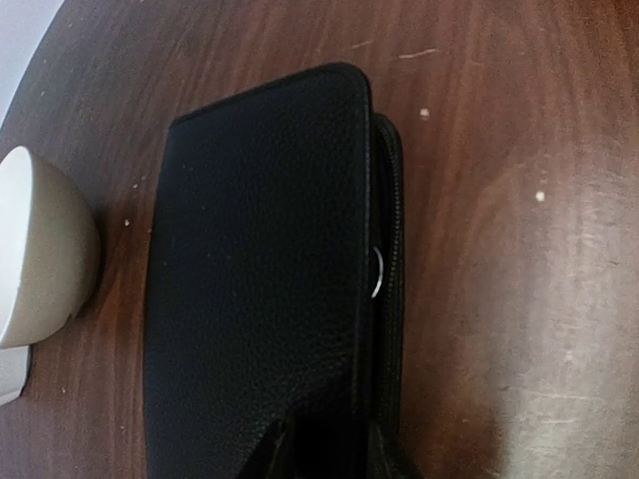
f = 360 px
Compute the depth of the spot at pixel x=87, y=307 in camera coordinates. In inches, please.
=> Roughly 7.6 inches from the viewpoint.
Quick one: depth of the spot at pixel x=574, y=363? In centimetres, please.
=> I'd say 9.6 centimetres.
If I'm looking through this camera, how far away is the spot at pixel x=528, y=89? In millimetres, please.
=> I'd estimate 120 millimetres.
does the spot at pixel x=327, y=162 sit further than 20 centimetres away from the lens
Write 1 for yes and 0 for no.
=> 0
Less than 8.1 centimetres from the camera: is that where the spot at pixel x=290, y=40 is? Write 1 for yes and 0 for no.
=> 0
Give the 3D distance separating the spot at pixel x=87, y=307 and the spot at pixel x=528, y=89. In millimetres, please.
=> Around 261 millimetres.
